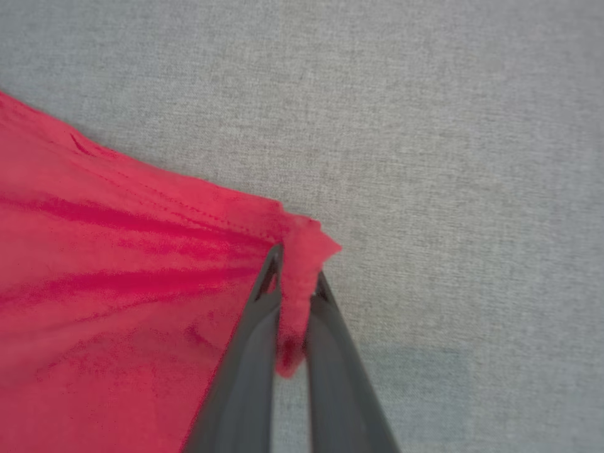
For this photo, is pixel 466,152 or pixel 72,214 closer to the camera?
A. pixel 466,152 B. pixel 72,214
B.
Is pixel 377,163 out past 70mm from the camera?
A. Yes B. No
A.
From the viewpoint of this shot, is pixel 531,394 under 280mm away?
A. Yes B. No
A.
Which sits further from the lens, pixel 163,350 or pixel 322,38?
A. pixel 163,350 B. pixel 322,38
B.
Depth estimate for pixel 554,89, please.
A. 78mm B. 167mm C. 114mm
B.
